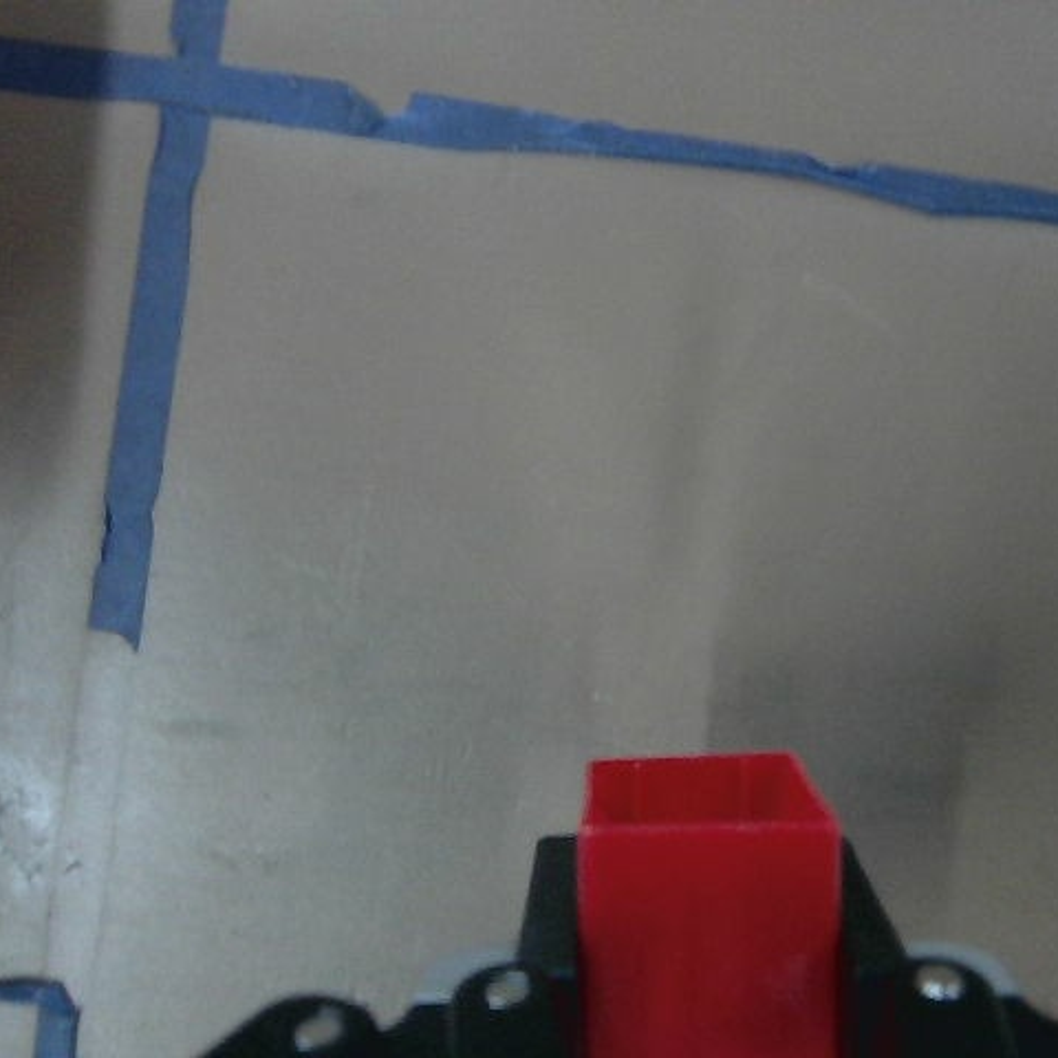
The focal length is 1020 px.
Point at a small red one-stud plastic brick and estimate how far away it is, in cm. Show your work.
Position in the image: (708, 854)
Opposite edges: (578, 905), (840, 905)
Span in pixels = 840 - 578 = 262 px
True span ≈ 3.2 cm
Distance from the camera = focal length × true span / span in pixels = 1020 × 3.2 / 262 = 12.5 cm
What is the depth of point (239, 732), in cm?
19.6
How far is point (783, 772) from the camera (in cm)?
15.6
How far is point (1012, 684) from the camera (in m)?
0.198
